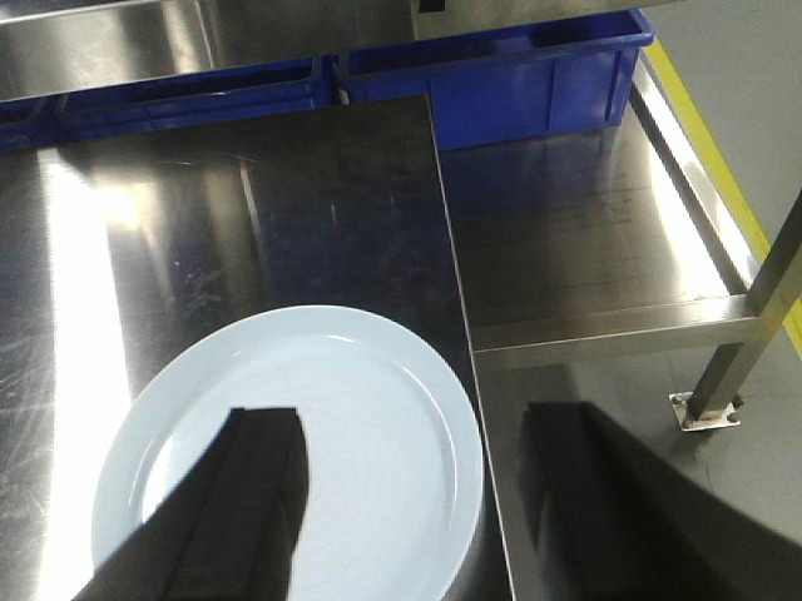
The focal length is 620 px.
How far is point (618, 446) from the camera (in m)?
0.09
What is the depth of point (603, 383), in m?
1.17
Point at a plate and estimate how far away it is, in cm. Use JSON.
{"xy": [385, 412], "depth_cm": 31.9}
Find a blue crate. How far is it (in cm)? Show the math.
Pixel: (229, 99)
Edges: (58, 118), (333, 80)
Size in the image = sqrt((333 - 58)^2 + (118 - 80)^2) = 278 px
Physical size ≈ 40.8 cm
Depth = focal length * physical size / size in the image = 620 * 40.8 / 278 = 91.0 cm
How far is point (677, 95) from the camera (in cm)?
180.2
